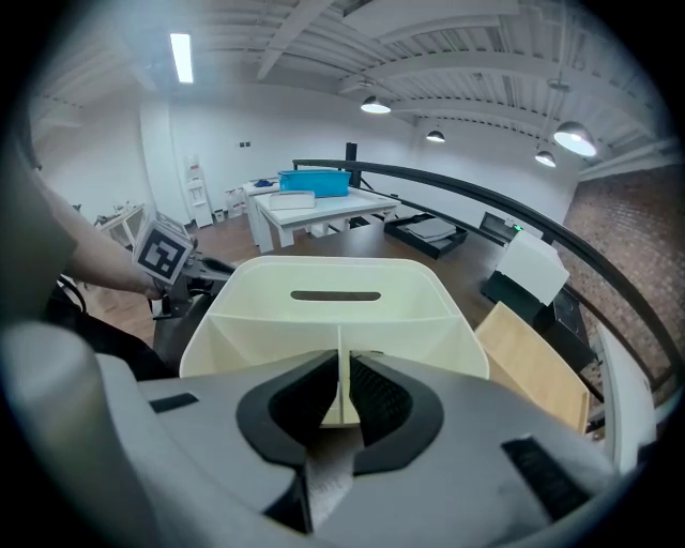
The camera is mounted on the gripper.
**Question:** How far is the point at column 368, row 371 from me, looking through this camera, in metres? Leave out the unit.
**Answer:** 0.080

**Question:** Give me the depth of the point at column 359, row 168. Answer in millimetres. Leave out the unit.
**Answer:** 1206

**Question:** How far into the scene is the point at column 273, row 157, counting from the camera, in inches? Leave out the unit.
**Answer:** 122.3

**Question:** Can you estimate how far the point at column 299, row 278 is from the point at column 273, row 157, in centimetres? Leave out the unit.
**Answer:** 427.2

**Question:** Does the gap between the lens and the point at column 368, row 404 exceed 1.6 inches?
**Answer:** Yes.

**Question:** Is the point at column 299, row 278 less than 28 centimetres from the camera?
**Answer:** Yes.

